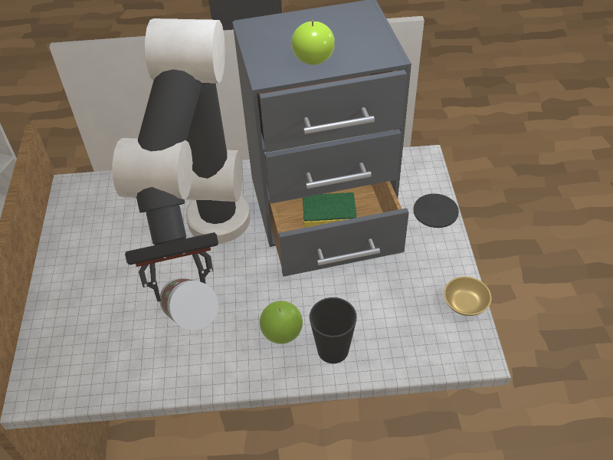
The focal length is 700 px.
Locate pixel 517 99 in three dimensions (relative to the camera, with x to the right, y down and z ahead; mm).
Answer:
(845, -523, 2811)

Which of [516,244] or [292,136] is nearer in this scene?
[292,136]

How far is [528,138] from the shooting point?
2658 millimetres

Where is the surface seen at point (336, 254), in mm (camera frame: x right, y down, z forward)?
(61, 48, 1406)

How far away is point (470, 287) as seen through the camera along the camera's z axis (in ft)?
4.55

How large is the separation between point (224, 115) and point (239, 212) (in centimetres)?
54.5

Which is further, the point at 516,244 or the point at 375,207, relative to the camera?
the point at 516,244

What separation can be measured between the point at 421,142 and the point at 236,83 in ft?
3.27

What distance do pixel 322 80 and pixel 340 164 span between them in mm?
196

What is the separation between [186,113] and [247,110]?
0.653ft

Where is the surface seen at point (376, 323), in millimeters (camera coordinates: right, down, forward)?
(135, 179, 1352)

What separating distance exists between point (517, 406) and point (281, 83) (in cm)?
123.2

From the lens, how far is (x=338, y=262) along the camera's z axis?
1.43m

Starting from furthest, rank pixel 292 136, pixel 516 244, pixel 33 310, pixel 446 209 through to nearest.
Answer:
pixel 516 244 → pixel 446 209 → pixel 33 310 → pixel 292 136

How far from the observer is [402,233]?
4.608ft

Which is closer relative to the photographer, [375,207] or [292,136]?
[292,136]

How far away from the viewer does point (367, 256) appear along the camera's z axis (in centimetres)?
143.5

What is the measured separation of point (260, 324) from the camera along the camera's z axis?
1.30 m

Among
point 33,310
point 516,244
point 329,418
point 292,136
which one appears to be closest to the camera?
point 292,136

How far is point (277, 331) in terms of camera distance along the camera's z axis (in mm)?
1278

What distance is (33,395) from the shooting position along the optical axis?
127.2 centimetres

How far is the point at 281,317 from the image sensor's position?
128.0 cm

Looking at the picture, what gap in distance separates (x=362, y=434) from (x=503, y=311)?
1.965 feet
